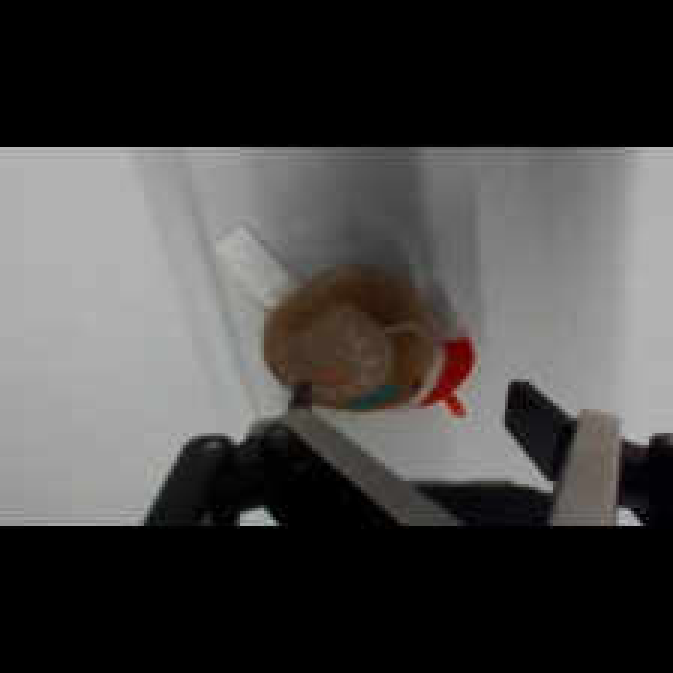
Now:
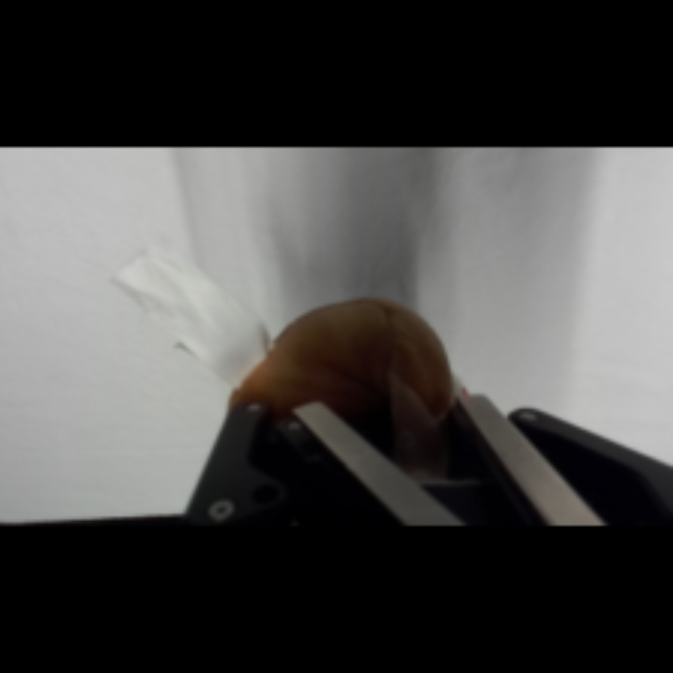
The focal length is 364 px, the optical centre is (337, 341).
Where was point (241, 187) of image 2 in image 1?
[289, 191]
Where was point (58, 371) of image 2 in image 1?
[84, 435]
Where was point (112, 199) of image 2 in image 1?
[130, 225]
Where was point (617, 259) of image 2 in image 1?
out of view
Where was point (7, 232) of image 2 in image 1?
[8, 279]
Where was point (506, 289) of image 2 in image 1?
[635, 284]
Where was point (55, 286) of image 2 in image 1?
[71, 337]
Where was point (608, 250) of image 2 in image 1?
out of view
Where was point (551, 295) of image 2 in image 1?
out of view
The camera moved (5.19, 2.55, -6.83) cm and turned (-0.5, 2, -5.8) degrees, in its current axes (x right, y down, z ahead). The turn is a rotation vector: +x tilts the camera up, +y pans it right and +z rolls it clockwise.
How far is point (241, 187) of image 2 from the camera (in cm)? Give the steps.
Match in image 1: (289, 191)
Lens distortion: small
Without the rotation = (289, 191) rotated by (0.5, -2, 5.8) degrees = (292, 182)
Parallax in x = 292 - 241 = 51 px
Pixels from centre = 292 - 337 = -45 px
Depth = (focal length * move right - pixels from centre * move ahead) / parallax = (364 * 5.19 - (-45) * (-6.83)) / 51 = (1889.16 - 307.35) / 51 = 1581.81 / 51 = 31.0 cm
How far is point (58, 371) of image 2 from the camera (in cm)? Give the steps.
Match in image 1: (84, 435)
Lens distortion: small
Without the rotation = (84, 435) rotated by (0.5, -2, 5.8) degrees = (57, 407)
Parallax in y = 407 - 371 = 36 px
Pixels from centre = 407 - 341 = 66 px
Depth = (focal length * move down - pixels from centre * move ahead) / parallax = (364 * 2.55 - 66 * (-6.83)) / 36 = (928.2 - (-450.78)) / 36 = 1378.98 / 36 = 38.3 cm
